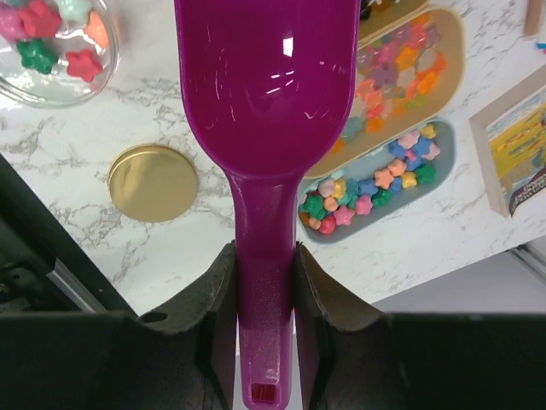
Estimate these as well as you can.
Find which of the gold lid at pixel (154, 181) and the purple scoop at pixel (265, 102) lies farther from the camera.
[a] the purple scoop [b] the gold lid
[b]
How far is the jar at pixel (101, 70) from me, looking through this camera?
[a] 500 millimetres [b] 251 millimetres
[b]
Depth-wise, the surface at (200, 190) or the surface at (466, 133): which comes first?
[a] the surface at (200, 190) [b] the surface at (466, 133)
[a]
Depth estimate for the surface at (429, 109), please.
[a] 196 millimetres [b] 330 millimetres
[b]
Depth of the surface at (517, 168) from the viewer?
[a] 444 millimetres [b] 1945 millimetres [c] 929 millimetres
[a]
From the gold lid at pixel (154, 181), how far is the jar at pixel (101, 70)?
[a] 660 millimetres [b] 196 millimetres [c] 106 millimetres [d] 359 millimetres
[c]
